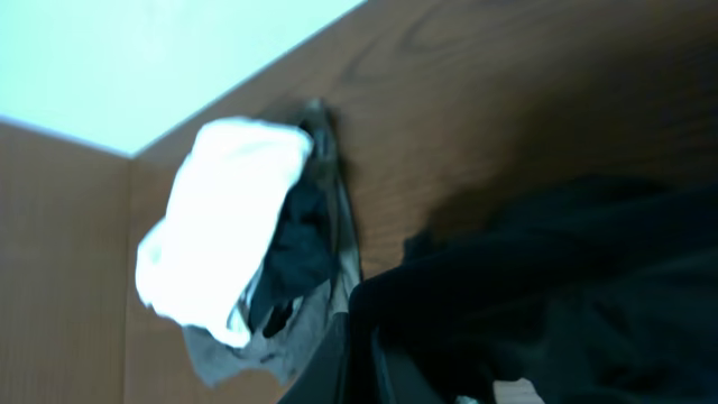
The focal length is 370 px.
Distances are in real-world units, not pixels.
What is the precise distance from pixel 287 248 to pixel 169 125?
46.8 centimetres

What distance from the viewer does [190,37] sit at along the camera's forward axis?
503mm

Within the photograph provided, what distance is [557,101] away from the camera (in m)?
0.341

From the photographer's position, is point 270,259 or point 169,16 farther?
point 169,16

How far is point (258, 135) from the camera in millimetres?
366

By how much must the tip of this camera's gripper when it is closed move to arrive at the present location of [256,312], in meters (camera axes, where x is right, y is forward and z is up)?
(-0.101, 0.257, -0.073)

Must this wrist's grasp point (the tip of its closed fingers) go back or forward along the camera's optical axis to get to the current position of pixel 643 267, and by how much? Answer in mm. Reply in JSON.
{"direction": "forward", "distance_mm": 169}

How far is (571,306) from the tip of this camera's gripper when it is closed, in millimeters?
258

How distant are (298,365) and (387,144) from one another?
0.259 m

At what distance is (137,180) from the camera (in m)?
0.718

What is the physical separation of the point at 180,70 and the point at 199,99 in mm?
75

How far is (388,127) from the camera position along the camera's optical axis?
433 millimetres

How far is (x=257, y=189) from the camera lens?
34.8cm

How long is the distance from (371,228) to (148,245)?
265mm

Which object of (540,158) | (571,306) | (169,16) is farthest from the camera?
(169,16)

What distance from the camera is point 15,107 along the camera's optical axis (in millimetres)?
569

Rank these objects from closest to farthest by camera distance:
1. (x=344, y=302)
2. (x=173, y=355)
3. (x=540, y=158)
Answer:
1. (x=540, y=158)
2. (x=344, y=302)
3. (x=173, y=355)

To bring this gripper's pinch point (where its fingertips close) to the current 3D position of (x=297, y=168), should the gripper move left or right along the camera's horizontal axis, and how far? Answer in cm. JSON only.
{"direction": "left", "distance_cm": 6.1}

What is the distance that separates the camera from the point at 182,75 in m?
0.565

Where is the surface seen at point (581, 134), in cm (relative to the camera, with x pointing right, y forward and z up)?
(19.8, 32.5, 6.1)

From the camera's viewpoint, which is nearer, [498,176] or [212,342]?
[498,176]

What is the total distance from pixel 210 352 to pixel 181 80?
41.7 cm

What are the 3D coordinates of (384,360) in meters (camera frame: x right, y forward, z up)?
(0.004, 0.066, -0.029)

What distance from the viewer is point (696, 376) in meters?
0.254

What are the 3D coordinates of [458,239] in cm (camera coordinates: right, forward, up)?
(9.7, 36.4, -3.7)

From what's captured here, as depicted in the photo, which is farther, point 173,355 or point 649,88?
point 173,355

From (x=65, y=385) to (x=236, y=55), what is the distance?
1.855 ft
